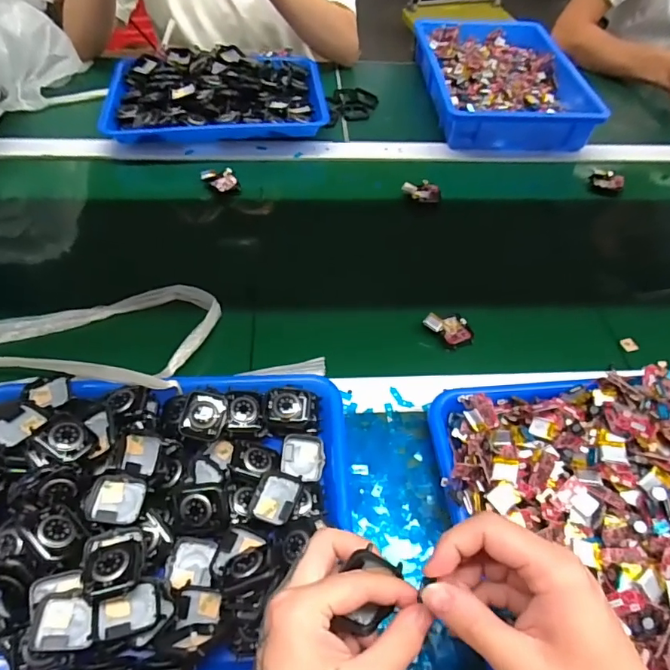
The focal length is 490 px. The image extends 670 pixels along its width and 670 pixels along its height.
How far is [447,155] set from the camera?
2.471ft

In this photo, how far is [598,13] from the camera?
93.4cm

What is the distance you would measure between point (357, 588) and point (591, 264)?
1204 millimetres

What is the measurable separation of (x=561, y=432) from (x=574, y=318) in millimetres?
218

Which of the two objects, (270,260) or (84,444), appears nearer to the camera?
(84,444)

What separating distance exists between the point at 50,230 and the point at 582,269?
118.4cm

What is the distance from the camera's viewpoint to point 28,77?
2.454 ft

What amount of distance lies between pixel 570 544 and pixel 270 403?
0.27 m

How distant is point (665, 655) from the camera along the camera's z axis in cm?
31.2

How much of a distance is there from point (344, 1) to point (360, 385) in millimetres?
752

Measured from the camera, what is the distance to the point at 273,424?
0.43 metres

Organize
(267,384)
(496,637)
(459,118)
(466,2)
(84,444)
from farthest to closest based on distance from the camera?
(466,2)
(459,118)
(267,384)
(84,444)
(496,637)

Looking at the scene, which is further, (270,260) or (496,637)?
(270,260)

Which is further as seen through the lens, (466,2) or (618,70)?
(466,2)

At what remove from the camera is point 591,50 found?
948mm

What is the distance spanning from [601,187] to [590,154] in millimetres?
79

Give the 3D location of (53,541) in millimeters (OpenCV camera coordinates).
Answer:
(-205, 151, 350)

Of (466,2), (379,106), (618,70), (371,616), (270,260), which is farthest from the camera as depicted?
(466,2)

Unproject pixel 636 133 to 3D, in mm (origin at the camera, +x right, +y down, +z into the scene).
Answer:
(541, -360, 887)

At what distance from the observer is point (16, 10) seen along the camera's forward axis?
29.10 inches

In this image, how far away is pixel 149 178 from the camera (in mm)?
749

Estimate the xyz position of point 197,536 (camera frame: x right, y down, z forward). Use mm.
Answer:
(-109, 160, 379)

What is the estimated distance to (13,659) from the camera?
0.32 meters
